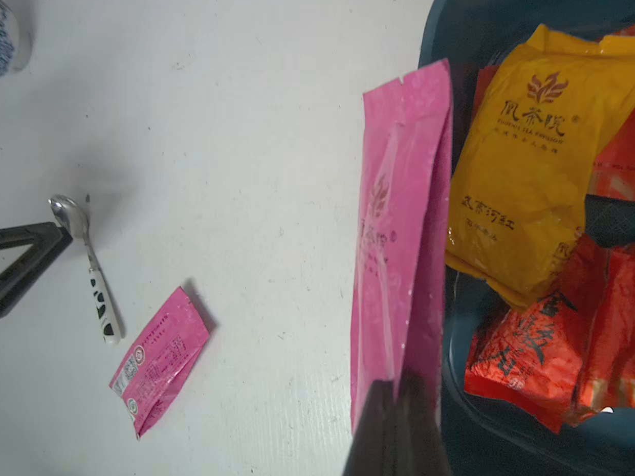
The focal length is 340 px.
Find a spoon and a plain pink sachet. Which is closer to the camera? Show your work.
Spoon: pixel (67, 211), depth ~ 37.0 cm
Plain pink sachet: pixel (159, 361), depth ~ 29.5 cm
Compare the depths: 29.5 < 37.0
Closer to the camera: plain pink sachet
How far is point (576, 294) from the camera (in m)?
0.134
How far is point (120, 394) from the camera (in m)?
0.319
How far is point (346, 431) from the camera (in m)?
0.227
